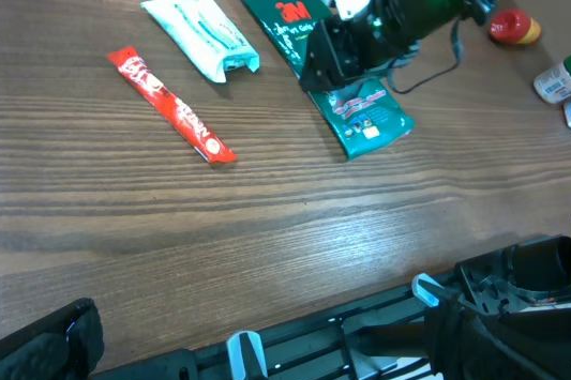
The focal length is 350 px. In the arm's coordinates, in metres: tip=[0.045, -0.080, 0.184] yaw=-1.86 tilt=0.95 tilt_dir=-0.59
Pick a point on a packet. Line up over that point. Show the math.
Packet: at (176, 111)
Going straight down, the gripper lands at: (165, 339)
Gap right in the picture ≈ -0.018 m (as if seen from straight overhead; perspective puts the point's pixel right of the landing spot)
Gap up in the picture ≈ 0.200 m
Picture right, in the arm's axes = (cos(yaw), sin(yaw)) = (cos(-1.86), sin(-1.86)) = (-0.285, -0.958)
Picture up, in the arm's axes = (-sin(yaw), cos(yaw)) = (0.958, -0.285)
Move = gap right × picture right + gap up × picture up = -0.018 × (-0.285, -0.958) + 0.200 × (0.958, -0.285) = (0.197, -0.040) m
New position = tip + move = (0.045, -0.080) + (0.197, -0.040) = (0.242, -0.120) m
Distance to move = √(0.197² + (-0.040)²) = 0.201 m
Lined up before the move (within 0.02 m)? 0.201 ≥ 0.02, so no
